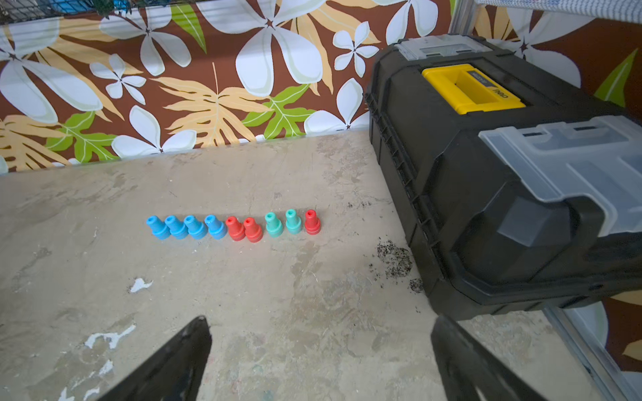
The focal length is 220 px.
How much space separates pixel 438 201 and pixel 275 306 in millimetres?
237

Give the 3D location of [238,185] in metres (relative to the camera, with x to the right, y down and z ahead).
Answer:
(-0.168, -0.027, 0.467)

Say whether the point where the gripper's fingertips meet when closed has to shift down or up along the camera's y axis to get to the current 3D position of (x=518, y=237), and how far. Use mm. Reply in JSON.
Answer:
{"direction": "up", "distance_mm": 26}

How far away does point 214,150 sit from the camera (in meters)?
0.558

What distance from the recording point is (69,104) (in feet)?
1.664

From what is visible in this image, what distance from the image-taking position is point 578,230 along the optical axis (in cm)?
14.9

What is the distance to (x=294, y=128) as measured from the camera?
595 mm

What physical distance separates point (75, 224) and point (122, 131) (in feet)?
0.787

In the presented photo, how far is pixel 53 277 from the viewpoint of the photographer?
36.1cm

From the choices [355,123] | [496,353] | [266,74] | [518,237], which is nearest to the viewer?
[518,237]

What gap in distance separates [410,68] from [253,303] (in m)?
0.380

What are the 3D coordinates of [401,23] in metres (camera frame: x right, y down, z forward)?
(0.166, -0.333, 0.458)

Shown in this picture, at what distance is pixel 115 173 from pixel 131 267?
0.952 ft

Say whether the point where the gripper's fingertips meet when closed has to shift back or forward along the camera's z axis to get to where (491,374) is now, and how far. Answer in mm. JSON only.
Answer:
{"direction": "back", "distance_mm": 30}

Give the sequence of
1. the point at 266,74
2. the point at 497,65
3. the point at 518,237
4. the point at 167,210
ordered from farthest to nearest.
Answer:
the point at 266,74
the point at 167,210
the point at 497,65
the point at 518,237

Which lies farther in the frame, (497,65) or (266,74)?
(266,74)

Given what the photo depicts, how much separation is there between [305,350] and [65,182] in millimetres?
661

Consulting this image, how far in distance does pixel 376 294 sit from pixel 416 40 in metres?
0.399

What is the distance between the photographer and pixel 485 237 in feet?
0.568

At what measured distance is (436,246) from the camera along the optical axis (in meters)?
0.226

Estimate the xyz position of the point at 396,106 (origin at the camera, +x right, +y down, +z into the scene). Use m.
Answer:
(0.113, -0.127, 0.331)

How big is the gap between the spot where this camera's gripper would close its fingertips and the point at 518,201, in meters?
0.164

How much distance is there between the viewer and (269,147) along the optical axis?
54.7 cm

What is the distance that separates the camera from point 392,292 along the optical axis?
304mm

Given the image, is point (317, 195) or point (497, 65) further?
point (317, 195)

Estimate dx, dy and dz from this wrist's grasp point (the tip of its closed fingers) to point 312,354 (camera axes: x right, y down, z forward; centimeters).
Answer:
(-0.9, 12.0, 17.1)

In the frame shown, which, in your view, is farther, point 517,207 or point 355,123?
point 355,123
